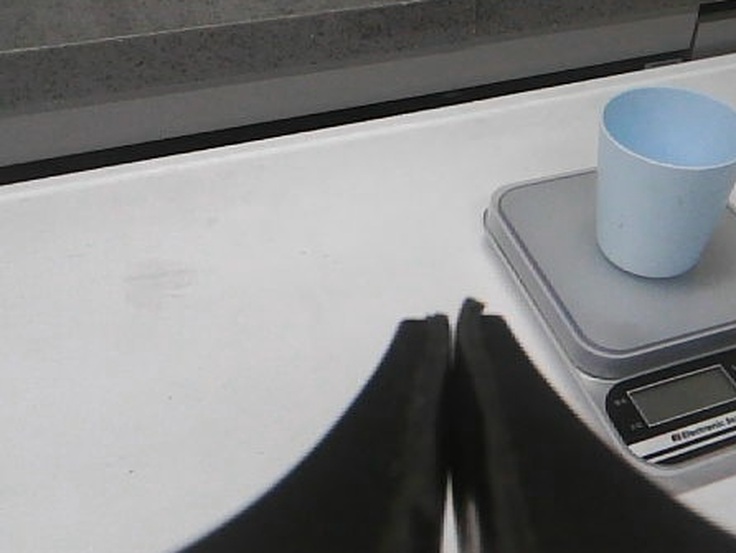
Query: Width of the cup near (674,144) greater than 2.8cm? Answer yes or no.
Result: yes
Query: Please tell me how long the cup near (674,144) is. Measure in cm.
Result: ~10.1cm
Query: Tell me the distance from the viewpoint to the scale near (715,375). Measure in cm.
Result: ~40.7cm
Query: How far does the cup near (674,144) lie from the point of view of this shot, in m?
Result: ~0.440m
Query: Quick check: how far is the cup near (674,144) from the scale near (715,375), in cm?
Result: ~12.2cm
